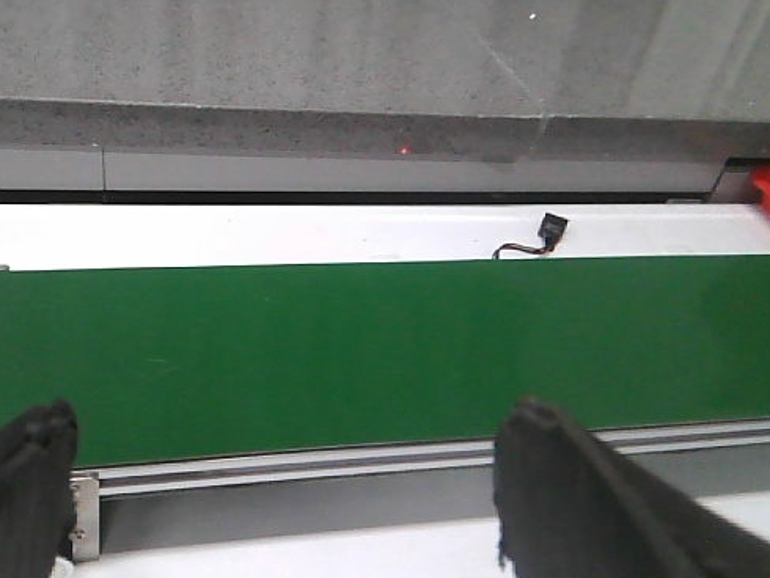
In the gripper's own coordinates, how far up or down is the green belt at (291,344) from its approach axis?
Down: 12.0 cm.
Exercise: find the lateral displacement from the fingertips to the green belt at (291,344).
Right: 0.4 cm.
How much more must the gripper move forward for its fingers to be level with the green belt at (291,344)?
31.0 cm.
